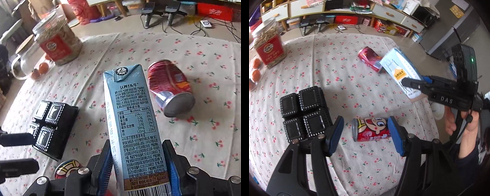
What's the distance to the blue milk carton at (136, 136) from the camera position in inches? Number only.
3.5
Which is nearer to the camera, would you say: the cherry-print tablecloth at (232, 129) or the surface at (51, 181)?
surface at (51, 181)
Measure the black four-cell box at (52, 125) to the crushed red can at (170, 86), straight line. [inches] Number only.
8.6
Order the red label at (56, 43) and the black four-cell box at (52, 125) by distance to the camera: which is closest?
black four-cell box
